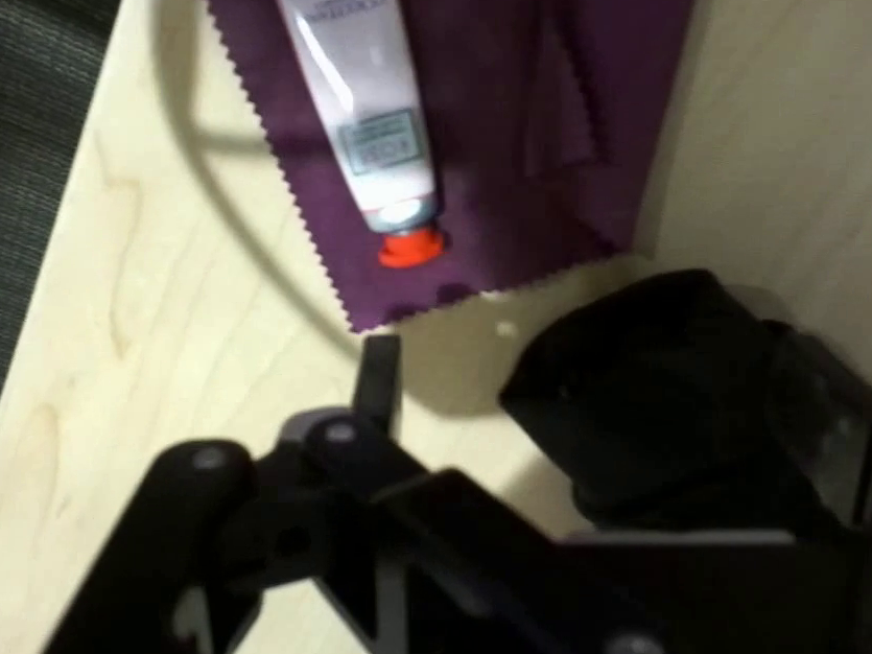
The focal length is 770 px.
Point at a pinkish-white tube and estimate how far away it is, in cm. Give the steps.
Pixel: (357, 85)
Edges: (319, 116), (417, 87)
Apparent size = sqrt((417 - 319)^2 + (116 - 87)^2) = 102 px
Real size: about 2.6 cm
Depth = focal length * real size / apparent size = 770 * 2.6 / 102 = 19.6 cm
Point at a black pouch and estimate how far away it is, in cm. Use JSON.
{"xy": [653, 389], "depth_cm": 20.5}
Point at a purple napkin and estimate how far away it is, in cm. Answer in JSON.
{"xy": [497, 95], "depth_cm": 19.5}
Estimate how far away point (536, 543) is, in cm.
8.7
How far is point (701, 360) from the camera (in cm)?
20.2
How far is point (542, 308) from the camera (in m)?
0.226
